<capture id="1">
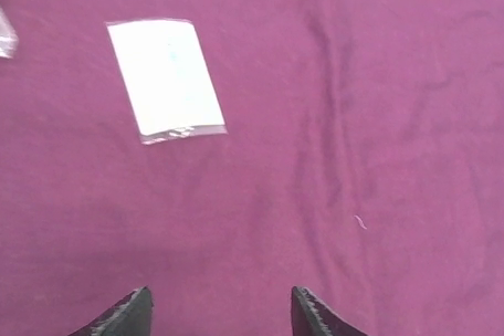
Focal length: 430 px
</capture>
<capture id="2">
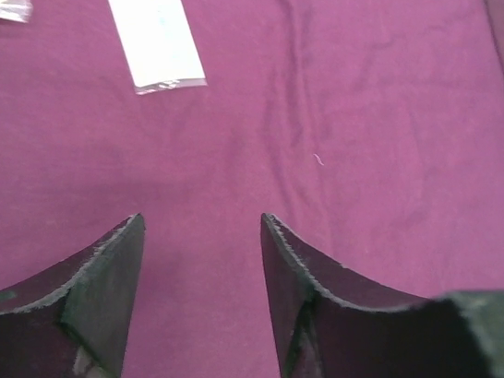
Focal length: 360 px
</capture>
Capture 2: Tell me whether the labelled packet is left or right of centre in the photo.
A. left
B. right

A.

